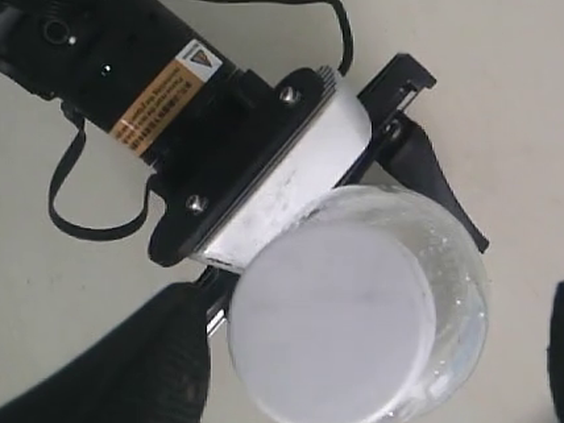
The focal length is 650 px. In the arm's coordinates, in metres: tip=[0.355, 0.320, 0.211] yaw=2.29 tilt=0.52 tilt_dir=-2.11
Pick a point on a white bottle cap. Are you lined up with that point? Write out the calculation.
White bottle cap: pixel (330, 324)
Spot straight below the gripper: (383, 329)
Gap right in the image ≈ -0.011 m
Gap up in the image ≈ 0.000 m
Image right, in the arm's axes = (cos(yaw), sin(yaw)) = (cos(2.29), sin(2.29)) = (-0.659, 0.752)
Image up, in the arm's axes = (-sin(yaw), cos(yaw)) = (-0.752, -0.659)
Move = gap right * image right + gap up * image up = -0.011 * (-0.659, 0.752) + 0.000 * (-0.752, -0.659) = (0.007, -0.008) m
Goal = tip + move = (0.355, 0.320) + (0.007, -0.008) = (0.362, 0.312) m
Distance to move = sqrt(0.007^2 + (-0.008)^2) = 0.011 m
Lined up (within 0.02 m)? 0.011 < 0.02, so yes
